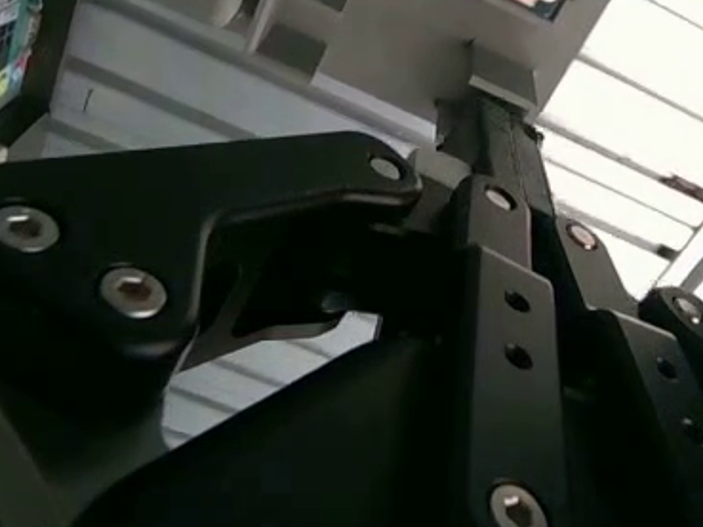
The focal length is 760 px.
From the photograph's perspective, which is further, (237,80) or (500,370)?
(237,80)

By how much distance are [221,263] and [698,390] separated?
0.198ft

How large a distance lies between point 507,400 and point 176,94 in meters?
0.342

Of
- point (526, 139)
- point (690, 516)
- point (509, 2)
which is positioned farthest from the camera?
point (509, 2)

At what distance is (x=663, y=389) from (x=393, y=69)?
29.1 centimetres

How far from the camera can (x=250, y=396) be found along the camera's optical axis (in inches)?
20.02

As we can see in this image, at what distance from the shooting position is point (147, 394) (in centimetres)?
7.4

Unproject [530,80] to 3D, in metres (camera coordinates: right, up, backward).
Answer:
(0.082, 0.084, -0.335)

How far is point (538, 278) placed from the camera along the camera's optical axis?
3.92 inches

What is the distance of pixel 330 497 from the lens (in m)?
0.069

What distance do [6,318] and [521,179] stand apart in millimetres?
91

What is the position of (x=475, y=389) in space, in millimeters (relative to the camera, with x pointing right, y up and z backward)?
(12, -12, -75)

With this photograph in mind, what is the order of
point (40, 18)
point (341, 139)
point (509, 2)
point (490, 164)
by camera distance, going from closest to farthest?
point (341, 139) → point (490, 164) → point (509, 2) → point (40, 18)

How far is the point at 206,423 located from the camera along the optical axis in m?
0.529

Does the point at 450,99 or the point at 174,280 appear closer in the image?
the point at 174,280

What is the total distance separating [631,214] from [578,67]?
9.2 centimetres

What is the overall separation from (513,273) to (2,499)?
2.38 inches

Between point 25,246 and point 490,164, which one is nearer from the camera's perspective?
point 25,246

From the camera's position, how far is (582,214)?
398 millimetres

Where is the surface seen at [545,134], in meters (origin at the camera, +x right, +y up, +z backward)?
(0.099, 0.066, -0.372)

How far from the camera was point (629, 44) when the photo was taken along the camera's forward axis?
13.31 inches

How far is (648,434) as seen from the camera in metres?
0.080

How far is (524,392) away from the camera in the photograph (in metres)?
0.078
